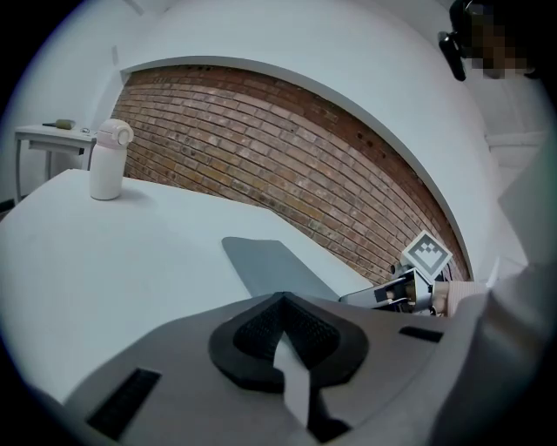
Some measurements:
**Could you estimate how far the notebook near column 275, row 266 is from the camera? Roughly is fine. Say it as you would aloud.**
ten inches

**Could you estimate how far the surface at column 357, row 296 is from the camera? Roughly is fine. Say it as you would aloud.**
seven inches

**Could you estimate how far the surface at column 166, row 238 is from the camera? Roughly is fine. Say it as you would aloud.**
six inches

**Could you estimate how far the surface at column 348, row 278 is from the camera? Roughly is fine. Say it as you would aloud.**
fourteen inches

**Could you estimate how far the surface at column 364, row 253 is from the camera? Roughly is fine. Say it as you would aloud.**
thirty inches

**Could you estimate how far the surface at column 280, row 260 is from the camera? Roughly is fine. Say it as you would aloud.**
eleven inches

**Please tell me the depth of the surface at column 344, row 178 as seen from the camera. Roughly is fine. Say it as you would aloud.**
twenty-six inches

